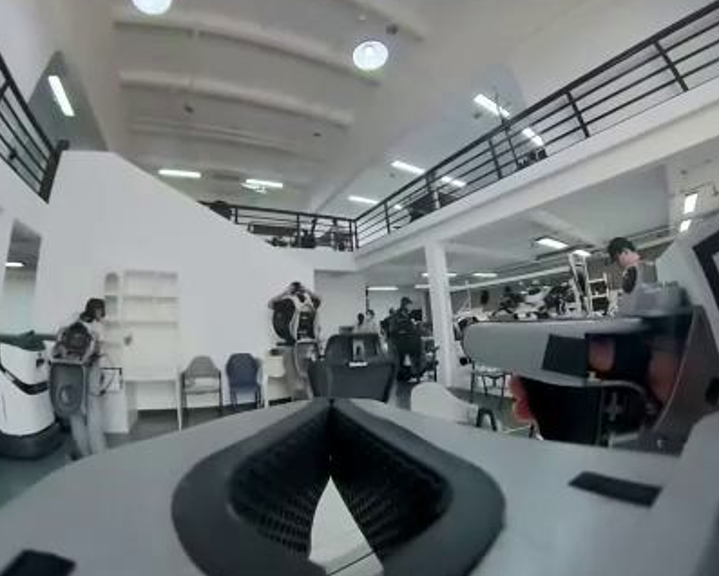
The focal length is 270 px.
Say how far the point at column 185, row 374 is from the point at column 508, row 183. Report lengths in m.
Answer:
Straight line: 4.56 m.
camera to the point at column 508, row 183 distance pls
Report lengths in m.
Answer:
Its depth is about 3.11 m.
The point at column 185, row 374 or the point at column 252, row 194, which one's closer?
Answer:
The point at column 185, row 374 is the nearer one.
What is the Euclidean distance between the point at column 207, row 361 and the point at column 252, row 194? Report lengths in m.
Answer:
Close to 5.48 m.
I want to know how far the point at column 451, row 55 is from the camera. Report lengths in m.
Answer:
It's 3.62 m away.
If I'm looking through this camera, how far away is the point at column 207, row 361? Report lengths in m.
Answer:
Estimated at 3.02 m.
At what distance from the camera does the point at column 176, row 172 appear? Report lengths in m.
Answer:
Maybe 5.46 m.
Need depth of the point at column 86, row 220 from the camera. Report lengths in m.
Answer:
Around 2.25 m.
